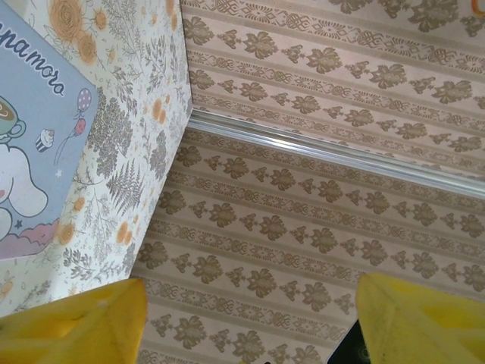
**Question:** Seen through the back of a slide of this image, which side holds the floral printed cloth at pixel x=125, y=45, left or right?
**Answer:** right

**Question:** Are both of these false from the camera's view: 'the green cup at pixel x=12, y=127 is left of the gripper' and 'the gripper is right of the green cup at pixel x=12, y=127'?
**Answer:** no

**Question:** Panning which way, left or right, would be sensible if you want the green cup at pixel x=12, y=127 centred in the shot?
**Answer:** left

